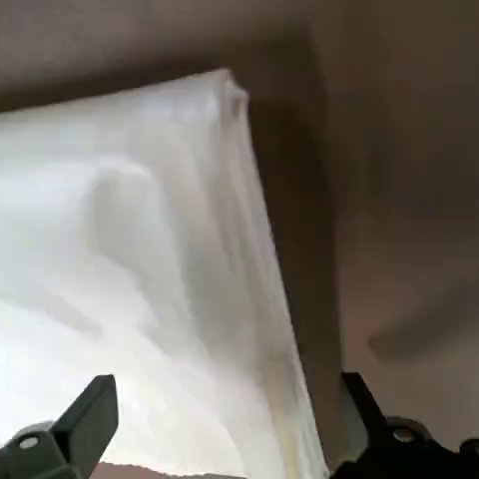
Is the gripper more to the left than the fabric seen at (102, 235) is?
No.
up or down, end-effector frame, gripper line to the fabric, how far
60 mm up.
